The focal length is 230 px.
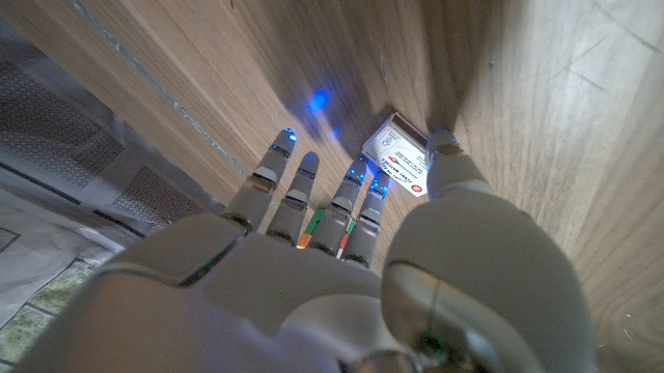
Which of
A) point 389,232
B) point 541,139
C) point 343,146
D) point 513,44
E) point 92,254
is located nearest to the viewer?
point 513,44

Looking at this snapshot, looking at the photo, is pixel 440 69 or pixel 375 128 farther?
pixel 375 128

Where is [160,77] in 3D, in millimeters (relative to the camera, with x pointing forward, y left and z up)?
(246, 188, 116)

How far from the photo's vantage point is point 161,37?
0.642 feet

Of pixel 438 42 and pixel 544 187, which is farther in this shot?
pixel 544 187

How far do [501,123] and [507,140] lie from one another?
1.1cm

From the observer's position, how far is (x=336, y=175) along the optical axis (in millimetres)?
230

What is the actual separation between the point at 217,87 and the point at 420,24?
184mm

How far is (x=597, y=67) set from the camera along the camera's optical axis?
0.087 meters

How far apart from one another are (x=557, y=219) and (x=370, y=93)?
5.50 inches

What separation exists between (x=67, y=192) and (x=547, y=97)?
58.0 centimetres

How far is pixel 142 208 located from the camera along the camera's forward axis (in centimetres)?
42.8

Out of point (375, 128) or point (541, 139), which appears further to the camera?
point (375, 128)

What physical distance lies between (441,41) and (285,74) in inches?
4.00

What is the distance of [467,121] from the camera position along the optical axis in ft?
0.414

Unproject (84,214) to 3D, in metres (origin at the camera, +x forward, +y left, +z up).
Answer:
(0.375, 0.409, -0.030)

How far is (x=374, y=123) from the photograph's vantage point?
0.158m

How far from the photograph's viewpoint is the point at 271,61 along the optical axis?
0.158m

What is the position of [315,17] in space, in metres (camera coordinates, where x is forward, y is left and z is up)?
(0.121, 0.011, 0.086)

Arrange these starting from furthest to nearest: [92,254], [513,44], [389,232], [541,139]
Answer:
1. [92,254]
2. [389,232]
3. [541,139]
4. [513,44]

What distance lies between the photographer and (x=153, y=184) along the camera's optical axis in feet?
1.505

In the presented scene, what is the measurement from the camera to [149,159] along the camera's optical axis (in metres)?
0.466

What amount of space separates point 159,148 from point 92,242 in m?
0.188
